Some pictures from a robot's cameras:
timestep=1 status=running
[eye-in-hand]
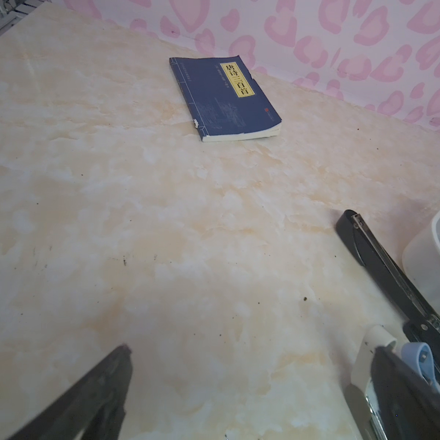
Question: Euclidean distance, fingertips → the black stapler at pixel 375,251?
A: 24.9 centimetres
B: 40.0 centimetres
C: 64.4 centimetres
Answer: A

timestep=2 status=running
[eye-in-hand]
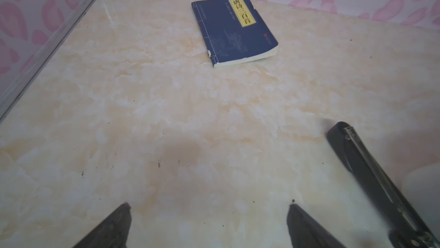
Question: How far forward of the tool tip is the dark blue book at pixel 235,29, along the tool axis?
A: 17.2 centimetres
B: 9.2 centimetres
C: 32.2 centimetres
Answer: C

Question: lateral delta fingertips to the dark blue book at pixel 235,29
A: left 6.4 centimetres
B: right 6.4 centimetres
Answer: B

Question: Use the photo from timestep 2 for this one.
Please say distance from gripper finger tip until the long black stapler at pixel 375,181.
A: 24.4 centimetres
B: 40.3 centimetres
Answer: A

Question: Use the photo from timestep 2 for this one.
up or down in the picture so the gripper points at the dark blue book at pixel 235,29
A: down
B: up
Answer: B

